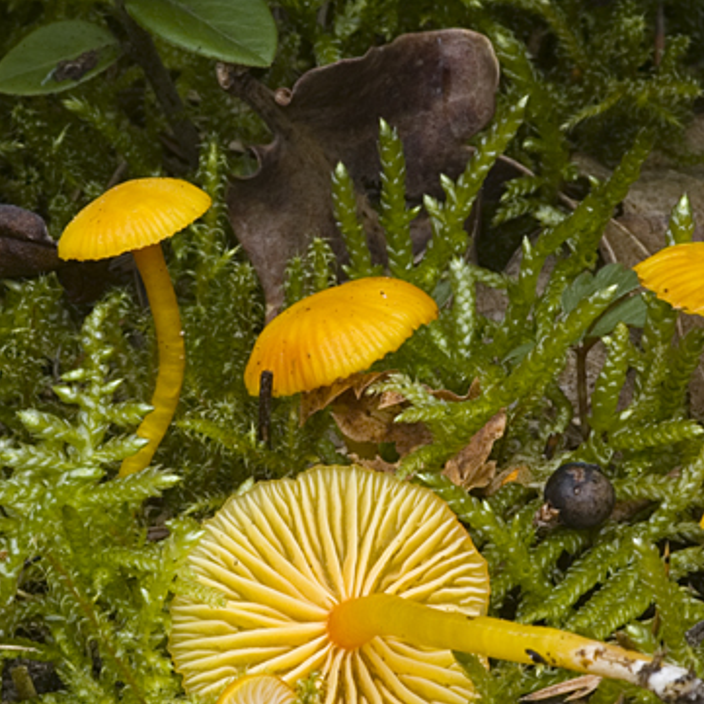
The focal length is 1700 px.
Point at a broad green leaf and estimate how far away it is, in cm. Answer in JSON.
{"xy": [205, 14], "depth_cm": 19.1}
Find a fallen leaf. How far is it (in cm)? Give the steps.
Pixel: (348, 135)
Edge pixels: (233, 229), (490, 43)
Apparent size = √((490 − 233)² + (229 − 43)²) = 317 px
Physical size ≈ 3.9 cm
Depth = focal length × physical size ÷ apparent size = 1700 × 3.9 ÷ 317 = 20.9 cm
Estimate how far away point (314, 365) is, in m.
0.168
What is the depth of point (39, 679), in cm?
18.0
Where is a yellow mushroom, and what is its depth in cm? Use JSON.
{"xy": [367, 603], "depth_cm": 16.4}
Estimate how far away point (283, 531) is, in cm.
17.2
